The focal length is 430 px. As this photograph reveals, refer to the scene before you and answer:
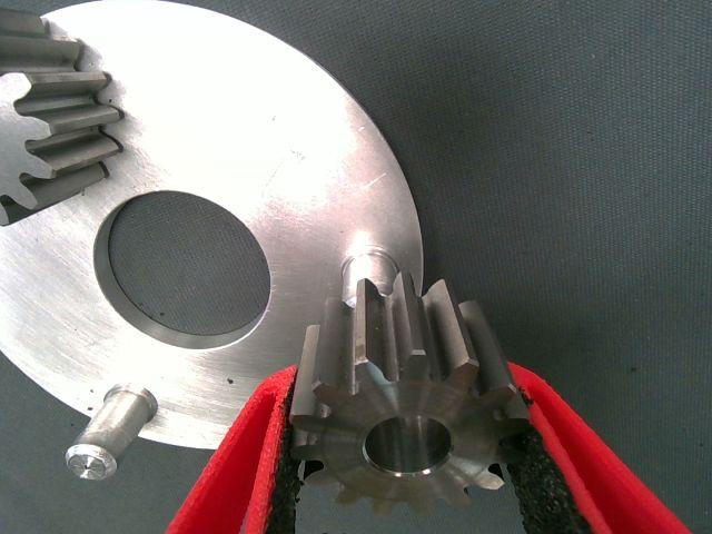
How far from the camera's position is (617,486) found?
0.06 metres

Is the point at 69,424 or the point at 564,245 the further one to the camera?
the point at 69,424

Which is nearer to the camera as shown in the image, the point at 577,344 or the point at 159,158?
the point at 159,158

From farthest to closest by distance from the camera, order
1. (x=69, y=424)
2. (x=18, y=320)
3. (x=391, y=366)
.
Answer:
(x=69, y=424)
(x=18, y=320)
(x=391, y=366)

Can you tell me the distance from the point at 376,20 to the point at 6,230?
115 millimetres

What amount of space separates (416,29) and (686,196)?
89mm

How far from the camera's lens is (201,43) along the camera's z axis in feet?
0.32

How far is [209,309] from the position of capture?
135 mm

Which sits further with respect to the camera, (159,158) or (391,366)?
(159,158)

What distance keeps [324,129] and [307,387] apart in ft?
0.21

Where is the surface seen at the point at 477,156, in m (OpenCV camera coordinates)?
(0.032, -0.032, 0.115)

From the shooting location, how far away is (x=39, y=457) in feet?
0.55

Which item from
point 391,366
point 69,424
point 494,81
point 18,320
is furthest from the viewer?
point 69,424

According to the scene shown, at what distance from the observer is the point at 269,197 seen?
11.5 cm

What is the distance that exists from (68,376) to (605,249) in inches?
6.87

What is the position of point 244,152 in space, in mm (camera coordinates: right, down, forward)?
(-29, -31, 109)

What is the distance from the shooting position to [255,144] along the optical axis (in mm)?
108

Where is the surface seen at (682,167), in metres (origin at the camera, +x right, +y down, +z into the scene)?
(0.089, -0.030, 0.116)

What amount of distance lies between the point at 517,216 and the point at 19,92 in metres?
0.12

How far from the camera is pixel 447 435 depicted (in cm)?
7.8

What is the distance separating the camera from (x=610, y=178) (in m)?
0.12

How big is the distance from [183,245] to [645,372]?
0.16 m

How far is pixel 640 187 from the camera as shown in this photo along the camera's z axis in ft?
0.39
